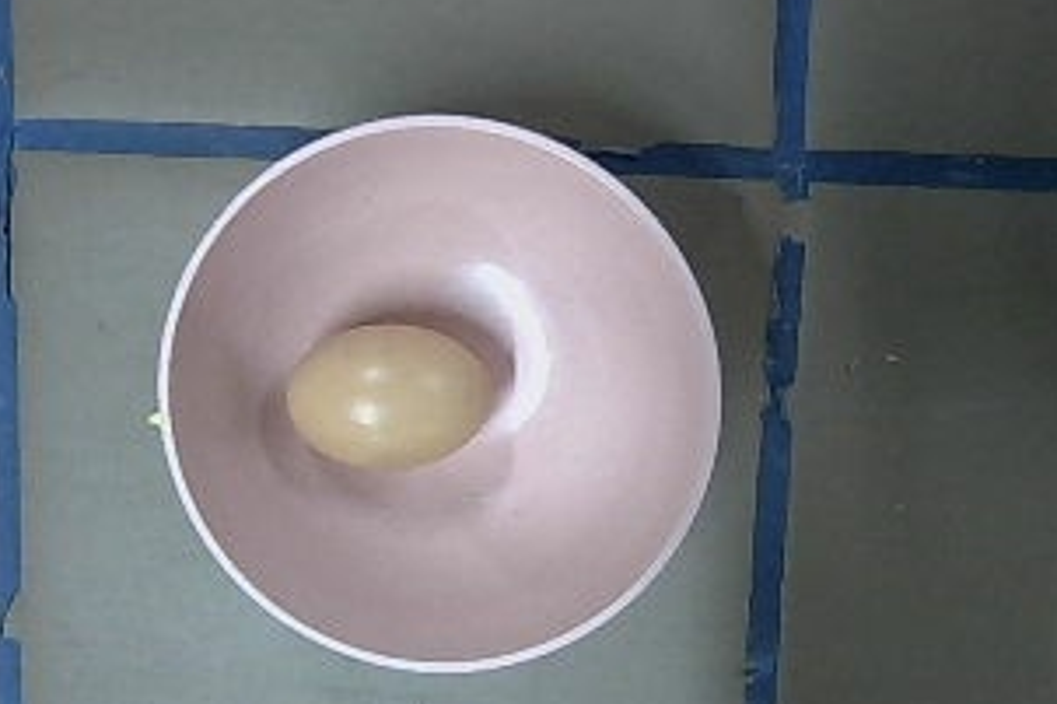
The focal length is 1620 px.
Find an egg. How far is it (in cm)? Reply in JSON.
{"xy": [390, 394], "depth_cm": 46.1}
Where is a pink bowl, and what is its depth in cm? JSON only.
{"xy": [477, 232], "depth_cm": 47.5}
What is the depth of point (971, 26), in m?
0.472
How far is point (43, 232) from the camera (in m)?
0.493
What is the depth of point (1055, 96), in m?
0.475
